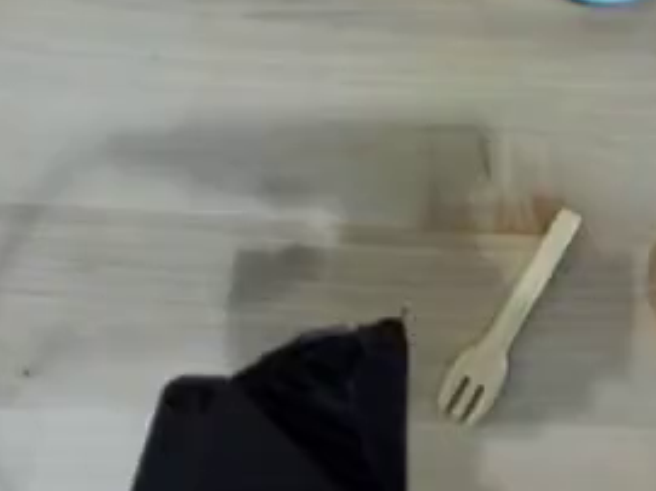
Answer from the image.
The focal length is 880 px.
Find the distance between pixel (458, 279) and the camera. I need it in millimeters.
Roughly 420 millimeters.
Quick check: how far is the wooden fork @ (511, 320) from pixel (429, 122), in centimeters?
Roughly 10.3 centimeters.
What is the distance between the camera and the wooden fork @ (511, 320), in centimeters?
Roughly 42.0 centimeters.
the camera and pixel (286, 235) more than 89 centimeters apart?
No.
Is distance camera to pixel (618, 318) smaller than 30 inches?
Yes.
